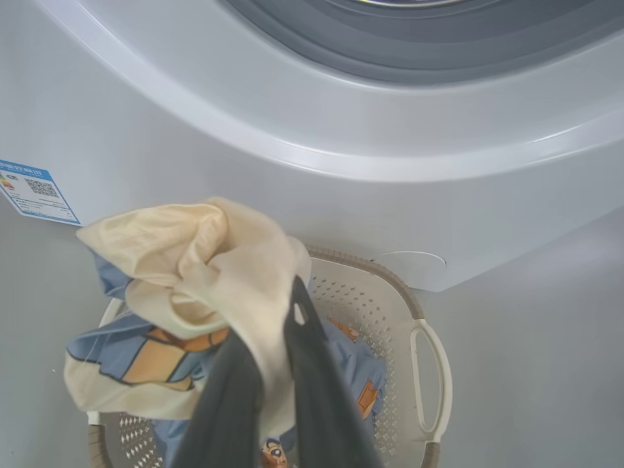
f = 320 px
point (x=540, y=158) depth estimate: 26.2 cm
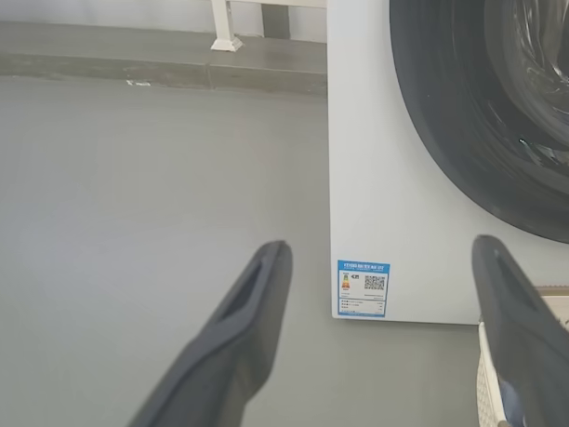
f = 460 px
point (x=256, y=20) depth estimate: 127.5 cm
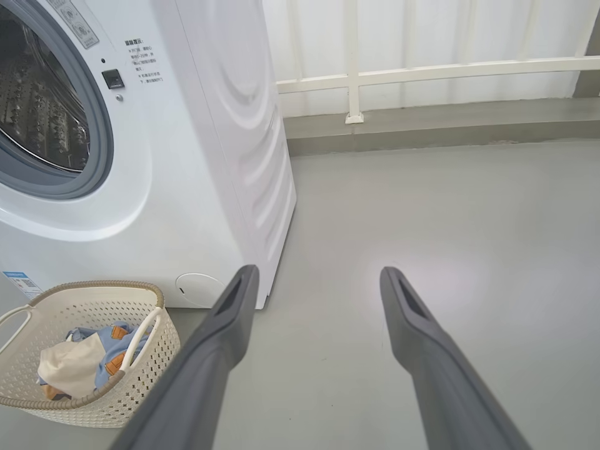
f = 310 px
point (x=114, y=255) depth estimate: 57.5 cm
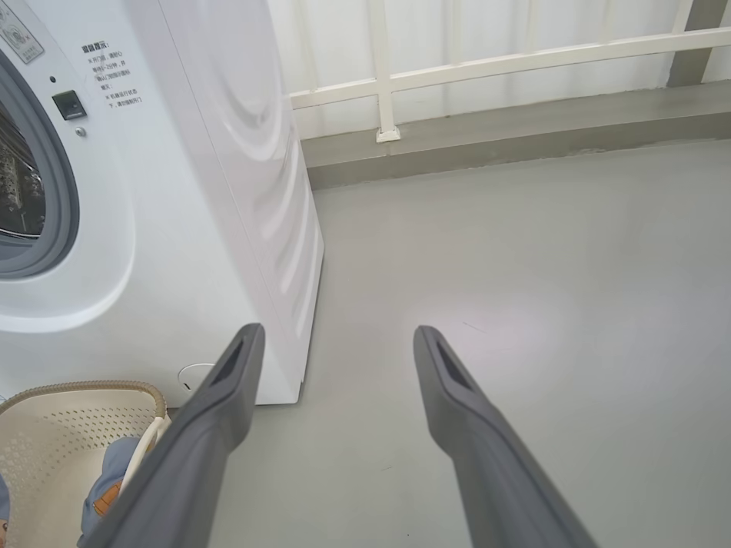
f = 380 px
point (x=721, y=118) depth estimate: 100.7 cm
